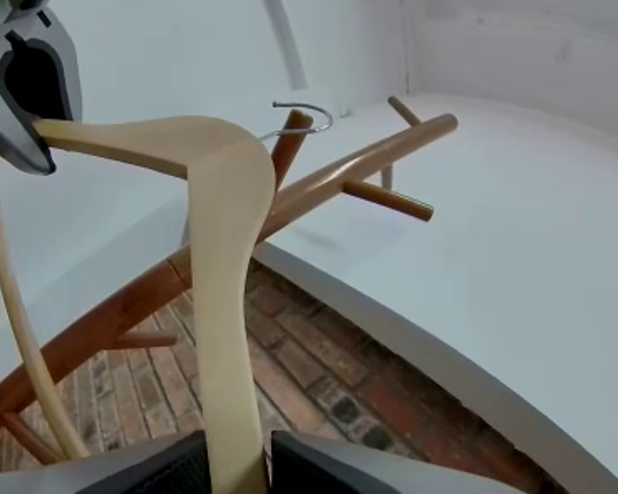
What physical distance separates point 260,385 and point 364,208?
400mm

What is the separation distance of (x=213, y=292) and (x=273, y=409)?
36.0 centimetres

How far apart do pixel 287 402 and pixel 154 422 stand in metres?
0.27

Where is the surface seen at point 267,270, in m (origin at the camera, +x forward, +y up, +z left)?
(0.670, -0.061, 0.110)

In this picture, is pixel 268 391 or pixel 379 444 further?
pixel 268 391

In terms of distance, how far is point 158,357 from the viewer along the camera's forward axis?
473 millimetres

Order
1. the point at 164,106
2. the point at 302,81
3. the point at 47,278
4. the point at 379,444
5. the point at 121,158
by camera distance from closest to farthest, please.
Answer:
1. the point at 121,158
2. the point at 379,444
3. the point at 47,278
4. the point at 164,106
5. the point at 302,81

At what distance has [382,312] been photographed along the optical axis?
13.42 inches

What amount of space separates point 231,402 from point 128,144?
14.8cm

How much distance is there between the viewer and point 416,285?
1.139ft

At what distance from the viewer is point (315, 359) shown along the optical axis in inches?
16.96

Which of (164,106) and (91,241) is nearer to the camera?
(91,241)

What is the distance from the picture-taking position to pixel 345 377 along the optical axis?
1.290 feet

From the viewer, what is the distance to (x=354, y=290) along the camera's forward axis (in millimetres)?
367

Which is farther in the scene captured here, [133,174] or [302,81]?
[302,81]

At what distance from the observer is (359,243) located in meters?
0.45

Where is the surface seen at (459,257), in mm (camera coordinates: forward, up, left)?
(377, -8, -229)

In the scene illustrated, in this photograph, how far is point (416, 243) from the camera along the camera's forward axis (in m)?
0.42

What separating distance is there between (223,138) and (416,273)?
1.051ft

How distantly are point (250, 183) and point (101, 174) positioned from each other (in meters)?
0.82

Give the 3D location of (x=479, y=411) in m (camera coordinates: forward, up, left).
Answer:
(0.264, -0.193, -0.232)

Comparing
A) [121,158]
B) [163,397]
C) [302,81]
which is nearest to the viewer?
[121,158]

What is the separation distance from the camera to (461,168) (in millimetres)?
621
